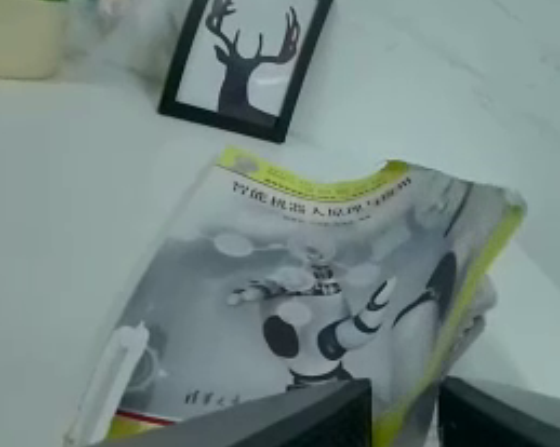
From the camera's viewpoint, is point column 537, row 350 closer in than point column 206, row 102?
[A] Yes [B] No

A

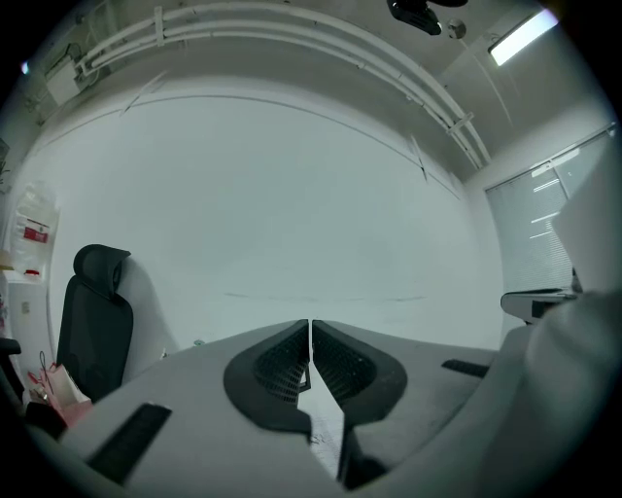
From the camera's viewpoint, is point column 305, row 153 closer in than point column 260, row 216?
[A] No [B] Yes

A

